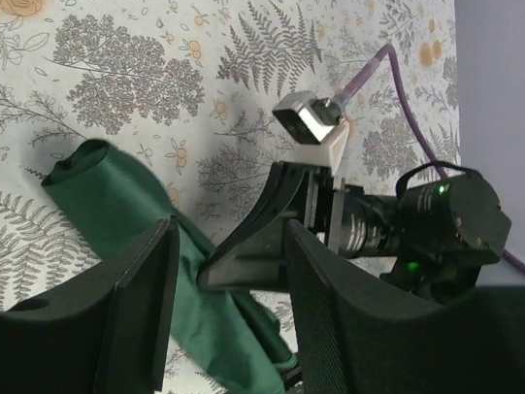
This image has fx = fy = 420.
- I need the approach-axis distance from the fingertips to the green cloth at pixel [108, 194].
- That'd be 0.08 meters.
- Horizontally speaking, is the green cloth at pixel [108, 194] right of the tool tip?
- No.
